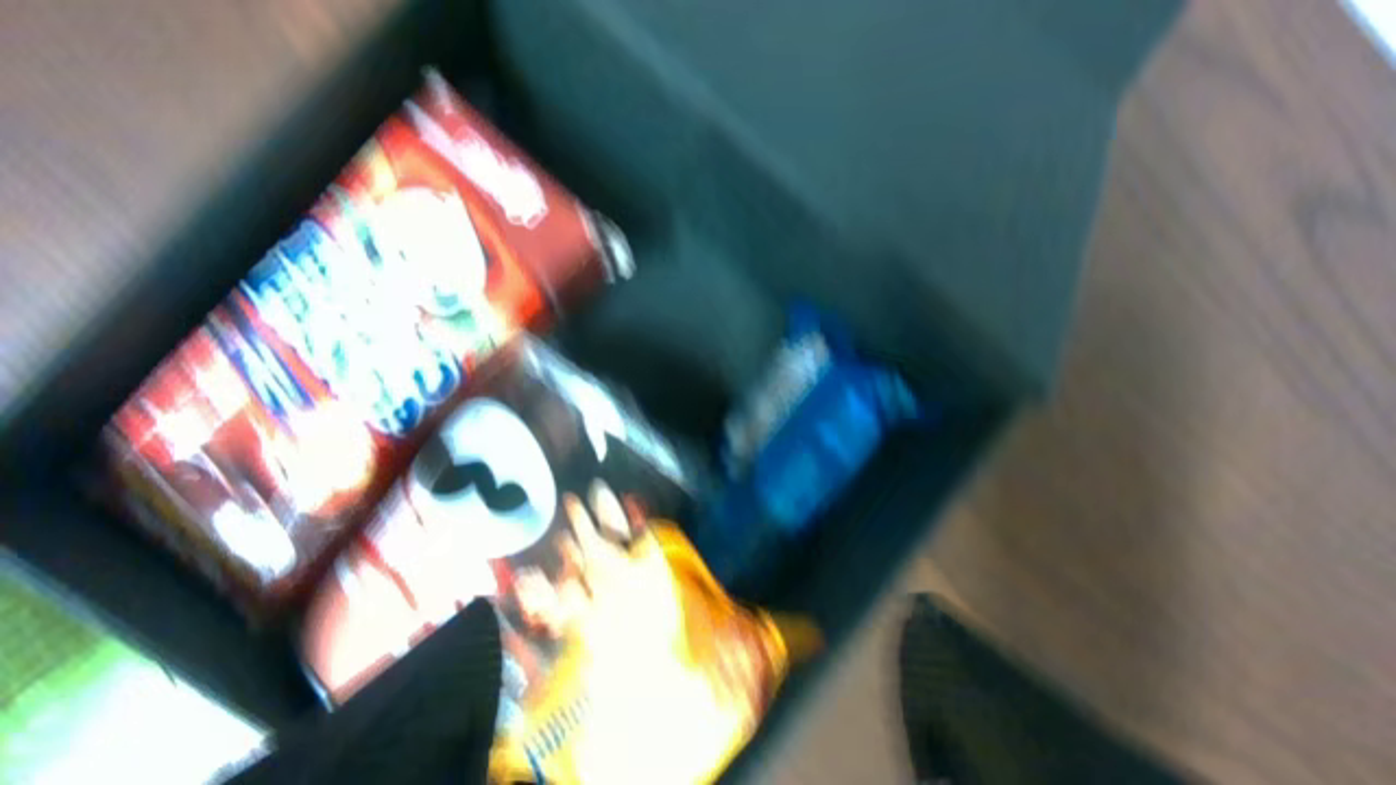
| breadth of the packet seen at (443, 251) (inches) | 2.5 |
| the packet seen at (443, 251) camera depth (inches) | 7.4 |
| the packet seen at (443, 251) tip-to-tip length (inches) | 5.4 |
